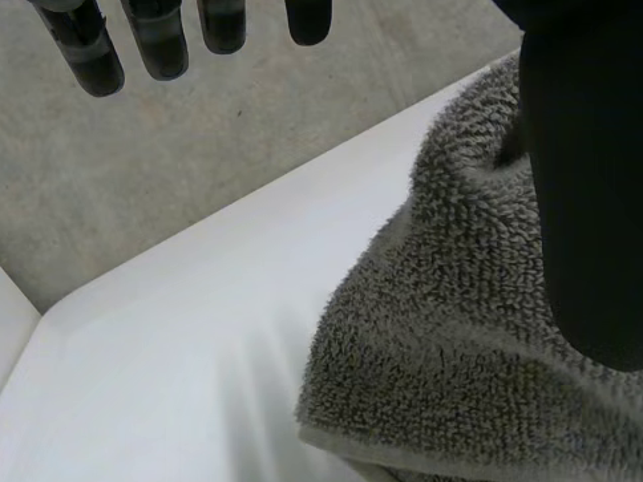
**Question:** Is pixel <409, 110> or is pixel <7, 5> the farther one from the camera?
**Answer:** Pixel <409, 110>

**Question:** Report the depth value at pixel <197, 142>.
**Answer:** 679 mm

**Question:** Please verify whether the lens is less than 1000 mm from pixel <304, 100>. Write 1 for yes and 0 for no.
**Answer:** 1

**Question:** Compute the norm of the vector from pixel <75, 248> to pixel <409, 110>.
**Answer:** 485 mm

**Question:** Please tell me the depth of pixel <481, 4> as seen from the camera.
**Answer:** 715 mm

